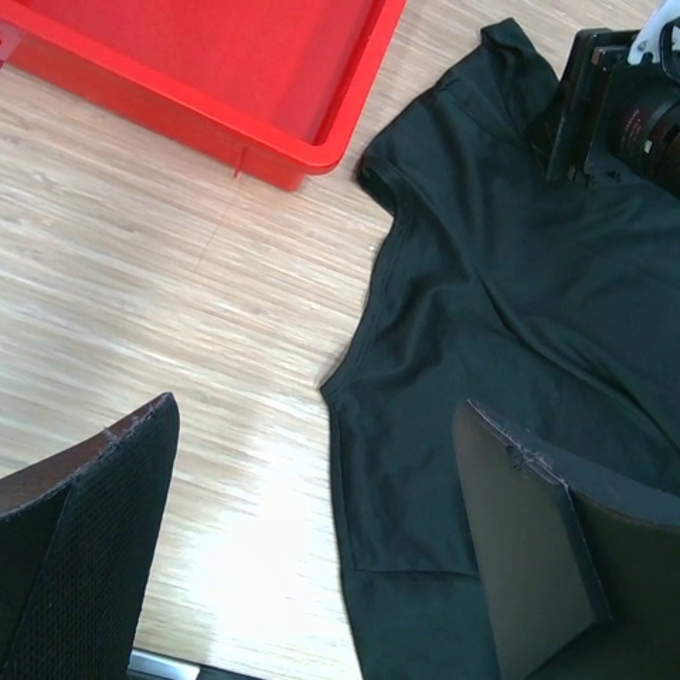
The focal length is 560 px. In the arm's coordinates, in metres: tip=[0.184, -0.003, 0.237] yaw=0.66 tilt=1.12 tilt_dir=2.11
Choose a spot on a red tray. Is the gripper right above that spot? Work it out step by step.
Red tray: at (261, 84)
Where the gripper would land: (237, 445)
Error right in the image ≈ 0.007 m
Error up in the image ≈ 0.265 m
Image right, in the arm's axes = (cos(yaw), sin(yaw)) = (cos(0.66), sin(0.66)) = (0.790, 0.613)
Image up, in the arm's axes = (-sin(yaw), cos(yaw)) = (-0.613, 0.790)
Move = error right × image right + error up × image up = 0.007 × (0.790, 0.613) + 0.265 × (-0.613, 0.790) = (-0.157, 0.214) m
Target = tip + move = (0.184, -0.003) + (-0.157, 0.214) = (0.027, 0.211) m
Length of the move = √((-0.157)² + 0.214²) = 0.265 m
Lined up (within 0.02 m)? 0.265 ≥ 0.02, so no
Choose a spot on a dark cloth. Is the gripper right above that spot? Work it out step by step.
Dark cloth: at (573, 308)
Where the gripper would land: (237, 445)
Error right in the image ≈ 0.263 m
Error up in the image ≈ 0.111 m
Image right, in the arm's axes = (cos(yaw), sin(yaw)) = (cos(0.66), sin(0.66)) = (0.790, 0.613)
Image up, in the arm's axes = (-sin(yaw), cos(yaw)) = (-0.613, 0.790)
Move = error right × image right + error up × image up = 0.263 × (0.790, 0.613) + 0.111 × (-0.613, 0.790) = (0.140, 0.249) m
Target = tip + move = (0.184, -0.003) + (0.140, 0.249) = (0.324, 0.246) m
Length of the move = √(0.140² + 0.249²) = 0.286 m
Lined up (within 0.02 m)? 0.286 ≥ 0.02, so no
